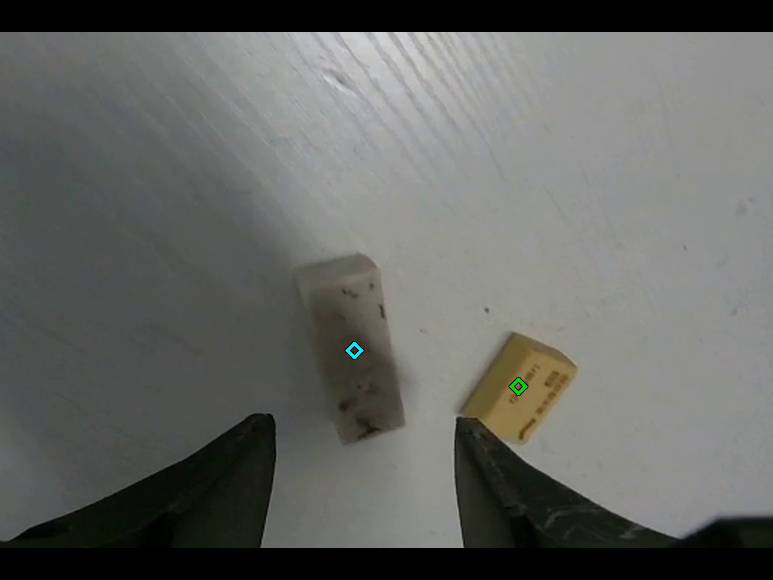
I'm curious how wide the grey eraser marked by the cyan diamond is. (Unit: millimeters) 21 millimeters.
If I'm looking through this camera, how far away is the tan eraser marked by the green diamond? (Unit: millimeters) 177 millimeters.
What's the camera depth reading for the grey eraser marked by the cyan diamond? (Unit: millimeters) 153 millimeters.
